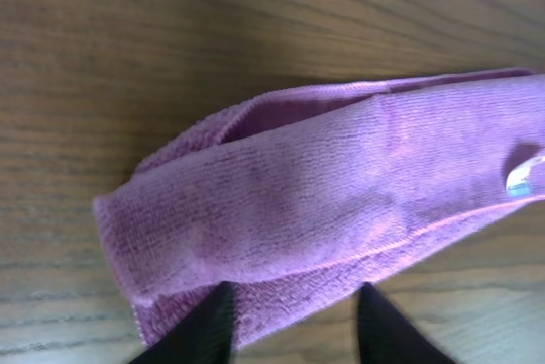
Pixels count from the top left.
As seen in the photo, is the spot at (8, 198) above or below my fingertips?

above

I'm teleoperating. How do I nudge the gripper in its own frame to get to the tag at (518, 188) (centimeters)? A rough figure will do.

right by 15, down by 3, forward by 13

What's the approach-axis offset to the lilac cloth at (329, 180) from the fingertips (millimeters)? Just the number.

62

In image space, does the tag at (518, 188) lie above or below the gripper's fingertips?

above

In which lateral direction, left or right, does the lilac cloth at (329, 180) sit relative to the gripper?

right

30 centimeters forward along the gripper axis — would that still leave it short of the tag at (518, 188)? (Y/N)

N

